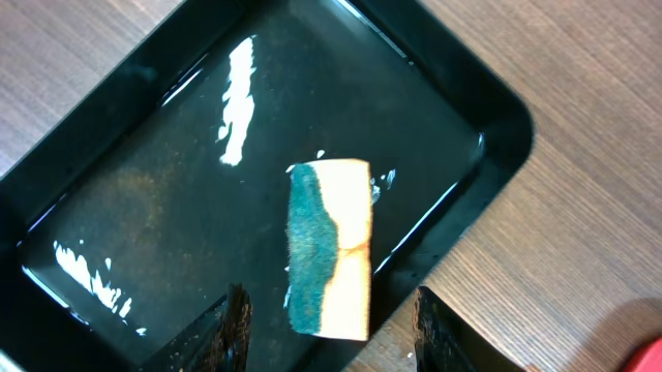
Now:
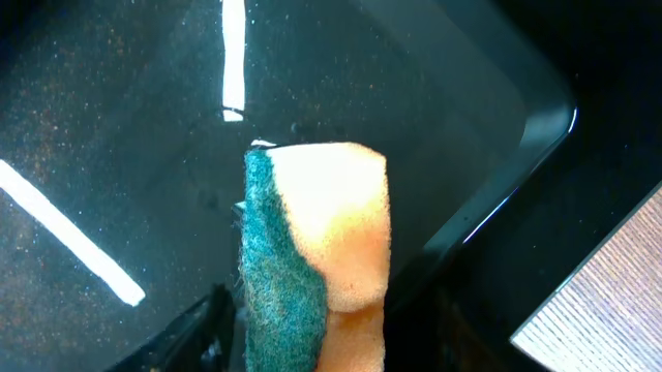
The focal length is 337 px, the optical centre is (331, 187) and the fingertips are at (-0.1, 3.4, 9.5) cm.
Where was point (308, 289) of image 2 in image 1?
[329, 234]
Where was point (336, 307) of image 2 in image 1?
[343, 245]
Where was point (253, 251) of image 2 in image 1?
[297, 217]
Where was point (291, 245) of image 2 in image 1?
[322, 206]
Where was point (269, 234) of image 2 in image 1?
[308, 203]
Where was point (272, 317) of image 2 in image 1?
[307, 254]
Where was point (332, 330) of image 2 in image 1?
[341, 258]
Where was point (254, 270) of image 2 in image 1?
[297, 228]
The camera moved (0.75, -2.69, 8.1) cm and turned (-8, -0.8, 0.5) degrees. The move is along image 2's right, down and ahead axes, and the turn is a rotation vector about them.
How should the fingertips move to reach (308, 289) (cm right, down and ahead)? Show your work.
In image 1: (329, 234)
Lens distortion: small
With the camera's turn undone = (329, 234) rotated by (8, 0.8, -0.5) degrees = (334, 187)
Parallax in y = 187 - 289 = -102 px
Pixels from centre = 187 - 187 = 0 px
Depth = (focal length × move down - pixels from centre × move ahead) / parallax = (337 × (-2.69) - 0 × 8.1) / (-102) = (-906.53 - 0) / (-102) = -906.53 / (-102) = 8.9 cm
Right of the camera = (x - centre x) × depth / focal length = (308 - 331) × 8.9 / 337 = -0.6 cm
Down from the camera = (y - centre y) × depth / focal length = (289 - 187) × 8.9 / 337 = 2.7 cm
From the fingertips = (right, down, depth) - fingertips = (-0.6, 2.7, 8.9) - (-0.1, 3.4, 9.5) = (-0.5, -0.7, -0.6) cm
Would the fingertips close on that exact spot? yes
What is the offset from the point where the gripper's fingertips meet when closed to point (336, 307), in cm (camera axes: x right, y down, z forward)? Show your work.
In image 1: (343, 245)
Lens distortion: small
With the camera's turn undone = (343, 245) rotated by (8, 0.8, -0.5) degrees = (348, 197)
Parallax in y = 197 - 307 = -110 px
Pixels from centre = 197 - 187 = 10 px
Depth = (focal length × move down - pixels from centre × move ahead) / parallax = (337 × (-2.69) - 10 × 8.1) / (-110) = (-906.53 - 81) / (-110) = -987.53 / (-110) = 9.0 cm
Right of the camera = (x - centre x) × depth / focal length = (336 - 331) × 9.0 / 337 = 0.1 cm
Down from the camera = (y - centre y) × depth / focal length = (307 - 187) × 9.0 / 337 = 3.2 cm
From the fingertips = (right, down, depth) - fingertips = (0.1, 3.2, 9.0) - (-0.1, 3.4, 9.5) = (0.2, -0.2, -0.5) cm
Would the fingertips close on that exact spot? yes
